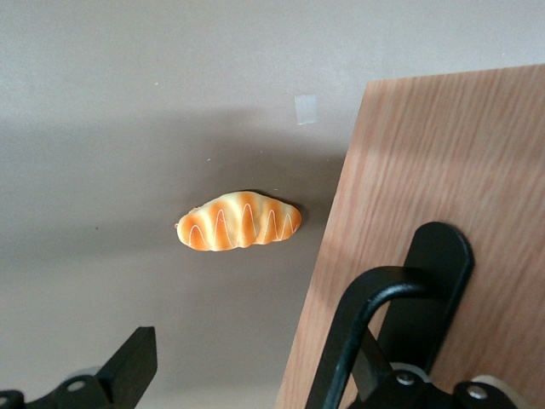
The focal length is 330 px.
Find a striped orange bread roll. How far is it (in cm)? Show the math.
Position in the image: (239, 221)
Edge pixels: (176, 231), (298, 209)
Size in pixels = √((298 - 176)² + (231 - 209)²) = 124 px
Physical size ≈ 13.6 cm
Distance = focal length · physical size / size in pixels = 330 · 13.6 / 124 = 36.2 cm
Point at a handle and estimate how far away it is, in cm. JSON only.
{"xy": [358, 333], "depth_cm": 12.3}
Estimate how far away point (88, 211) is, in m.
0.341
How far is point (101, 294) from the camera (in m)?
0.370
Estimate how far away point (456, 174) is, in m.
0.130
